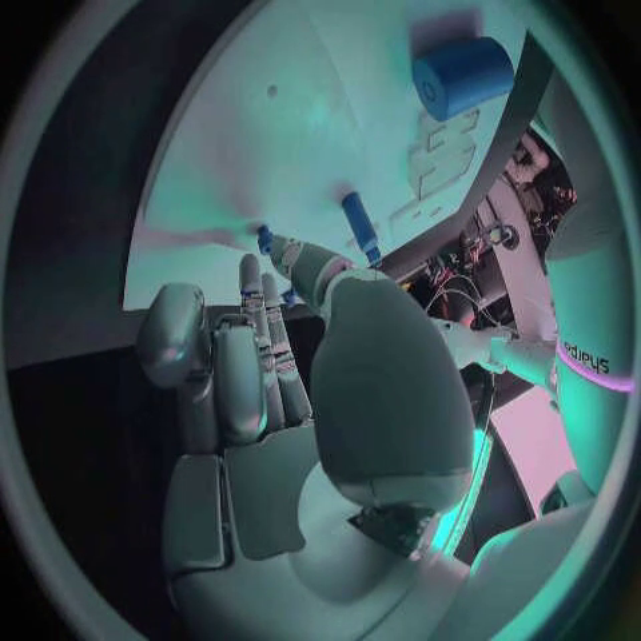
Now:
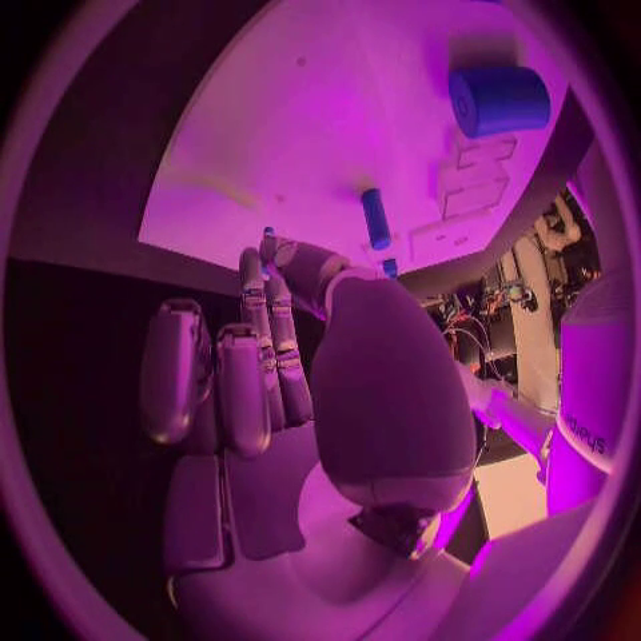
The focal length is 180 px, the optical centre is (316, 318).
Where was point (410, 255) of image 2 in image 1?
[391, 238]
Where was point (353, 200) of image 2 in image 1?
[334, 208]
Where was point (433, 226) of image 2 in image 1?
[409, 206]
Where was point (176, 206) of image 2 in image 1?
[160, 264]
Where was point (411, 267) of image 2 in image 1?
[393, 248]
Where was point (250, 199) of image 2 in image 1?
[234, 236]
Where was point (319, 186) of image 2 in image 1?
[301, 204]
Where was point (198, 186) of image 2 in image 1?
[179, 239]
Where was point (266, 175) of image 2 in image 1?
[248, 209]
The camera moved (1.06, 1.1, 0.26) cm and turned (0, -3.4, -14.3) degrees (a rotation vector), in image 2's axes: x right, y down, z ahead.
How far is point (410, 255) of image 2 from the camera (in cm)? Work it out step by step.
Match in image 1: (391, 238)
Lens distortion: too large to triangulate
Depth ≈ 26.0 cm
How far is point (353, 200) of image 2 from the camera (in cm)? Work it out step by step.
Match in image 1: (334, 208)
Lens distortion: too large to triangulate
Depth ≈ 13.7 cm
